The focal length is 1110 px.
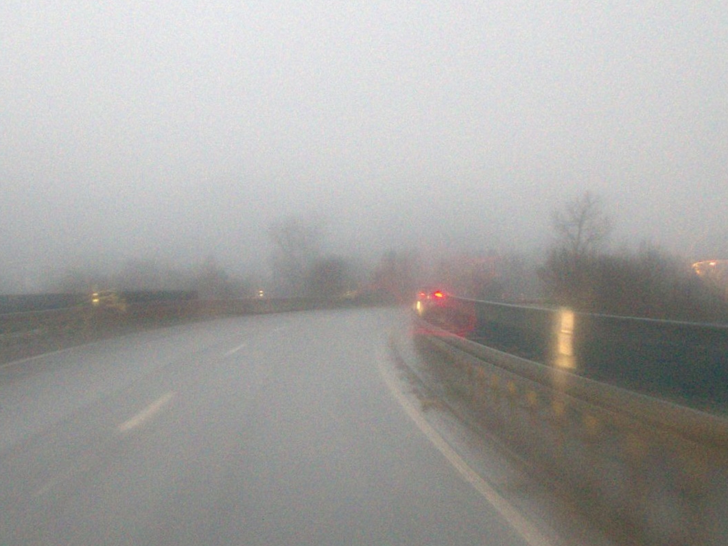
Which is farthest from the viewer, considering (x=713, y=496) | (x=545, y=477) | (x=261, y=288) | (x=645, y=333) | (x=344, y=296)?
(x=344, y=296)

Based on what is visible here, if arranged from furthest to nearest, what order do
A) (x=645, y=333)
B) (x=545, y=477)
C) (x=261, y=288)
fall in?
1. (x=261, y=288)
2. (x=645, y=333)
3. (x=545, y=477)

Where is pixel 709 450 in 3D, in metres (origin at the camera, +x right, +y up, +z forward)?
(2.13, -1.04, 7.04)

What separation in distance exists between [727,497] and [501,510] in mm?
1513

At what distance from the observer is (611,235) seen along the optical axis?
10613 millimetres

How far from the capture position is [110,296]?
30.3 m

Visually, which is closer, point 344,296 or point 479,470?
point 479,470

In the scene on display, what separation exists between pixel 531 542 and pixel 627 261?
416 cm

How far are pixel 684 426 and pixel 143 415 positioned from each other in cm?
678

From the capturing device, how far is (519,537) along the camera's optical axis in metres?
7.36

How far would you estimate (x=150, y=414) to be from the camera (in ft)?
42.0

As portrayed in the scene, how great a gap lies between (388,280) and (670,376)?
1802cm

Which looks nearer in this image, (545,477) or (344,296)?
(545,477)

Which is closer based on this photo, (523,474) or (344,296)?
(523,474)

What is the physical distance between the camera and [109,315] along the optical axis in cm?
3016

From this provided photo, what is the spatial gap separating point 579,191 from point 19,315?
19384 millimetres

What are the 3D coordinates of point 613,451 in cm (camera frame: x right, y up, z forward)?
(227, -156, 1035)

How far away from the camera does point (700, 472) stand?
812cm

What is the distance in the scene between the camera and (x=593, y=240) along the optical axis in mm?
10690

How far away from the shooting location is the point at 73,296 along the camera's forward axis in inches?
1240

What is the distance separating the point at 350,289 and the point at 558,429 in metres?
67.5

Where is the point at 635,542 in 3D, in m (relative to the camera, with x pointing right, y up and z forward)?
(1.62, -1.54, 6.79)

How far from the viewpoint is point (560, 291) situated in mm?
10696
